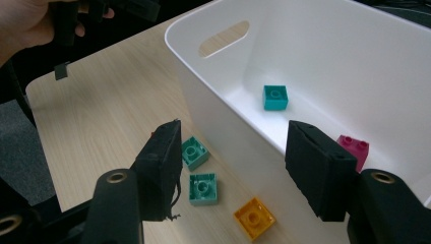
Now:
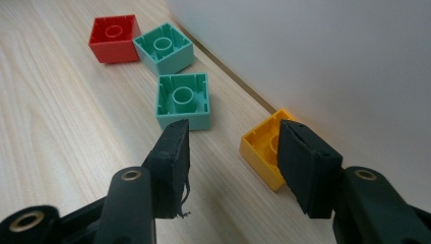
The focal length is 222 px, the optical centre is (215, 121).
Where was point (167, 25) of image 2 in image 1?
[192, 138]
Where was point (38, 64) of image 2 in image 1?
[118, 158]
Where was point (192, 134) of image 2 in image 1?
[208, 206]
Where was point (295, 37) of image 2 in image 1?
[253, 174]
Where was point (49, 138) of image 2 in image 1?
hidden
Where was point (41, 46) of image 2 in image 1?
[118, 145]
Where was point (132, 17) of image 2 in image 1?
hidden
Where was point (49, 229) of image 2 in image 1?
on the gripper
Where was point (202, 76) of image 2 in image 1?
[213, 174]
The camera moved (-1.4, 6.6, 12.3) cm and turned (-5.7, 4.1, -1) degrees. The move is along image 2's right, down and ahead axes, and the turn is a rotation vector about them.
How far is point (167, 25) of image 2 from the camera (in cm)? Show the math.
In image 1: (192, 138)
Lens distortion: small
Without the rotation = (192, 138) rotated by (5.7, -4.1, 1) degrees = (176, 115)
Disparity in y = 115 - 25 = 90 px
Pixels from centre = 115 - 121 = -6 px
Depth = (focal length * move down - pixels from centre * move ahead) / disparity = (222 * 6.6 - (-6) * 12.3) / 90 = (1465.2 - (-73.8)) / 90 = 1539 / 90 = 17.1 cm
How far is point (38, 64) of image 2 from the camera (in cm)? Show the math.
In image 1: (118, 158)
Lens distortion: small
Without the rotation = (118, 158) rotated by (5.7, -4.1, 1) degrees = (99, 135)
Disparity in y = 135 - 64 = 71 px
Pixels from centre = 135 - 121 = 14 px
Depth = (focal length * move down - pixels from centre * move ahead) / disparity = (222 * 6.6 - 14 * 12.3) / 71 = (1465.2 - 172.2) / 71 = 1293 / 71 = 18.2 cm
